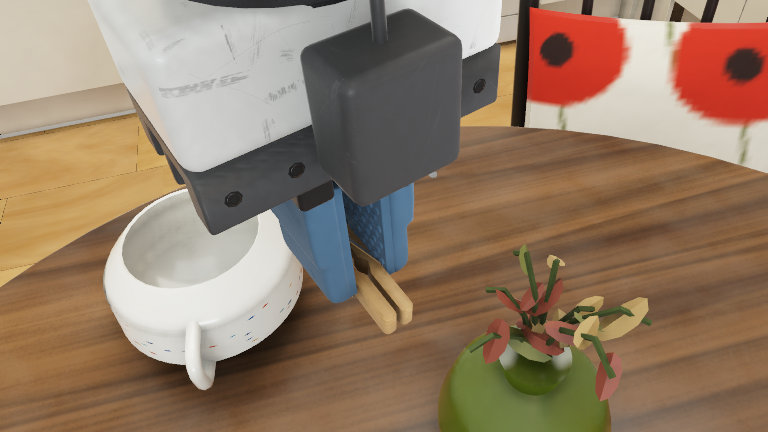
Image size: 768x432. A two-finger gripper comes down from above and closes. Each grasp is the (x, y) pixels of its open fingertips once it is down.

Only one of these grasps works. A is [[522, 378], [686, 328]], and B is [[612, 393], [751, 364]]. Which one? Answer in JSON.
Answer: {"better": "A", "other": "finger_hits_object"}

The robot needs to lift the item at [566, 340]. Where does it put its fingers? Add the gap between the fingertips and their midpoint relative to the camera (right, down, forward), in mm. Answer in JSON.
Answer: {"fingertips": [[528, 388], [665, 307]], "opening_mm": 87, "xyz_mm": [105, 63, 293]}

